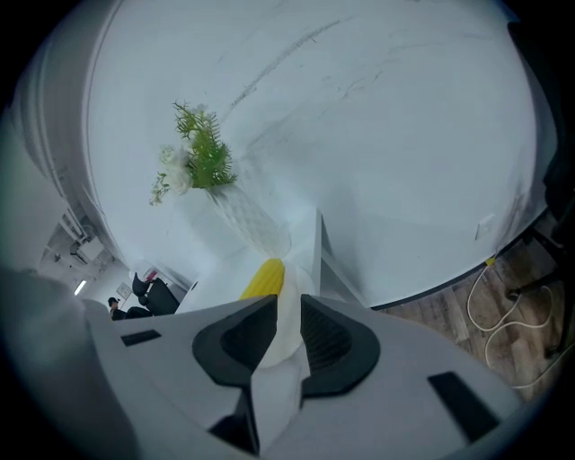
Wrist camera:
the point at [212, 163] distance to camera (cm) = 18.2
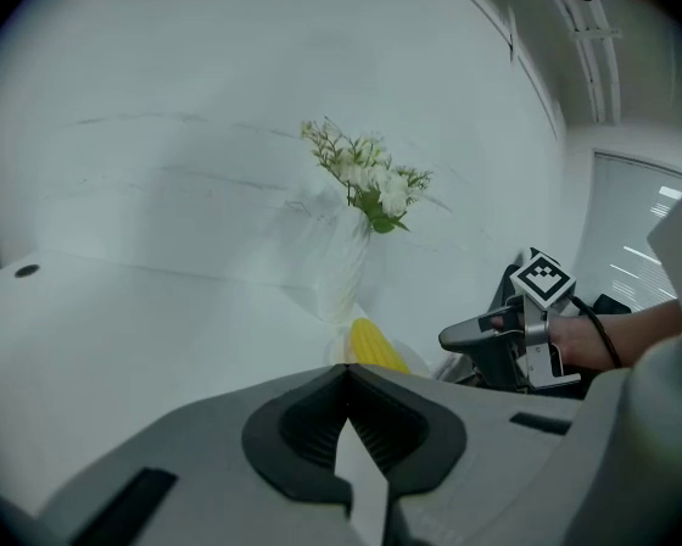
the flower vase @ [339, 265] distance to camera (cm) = 31.1
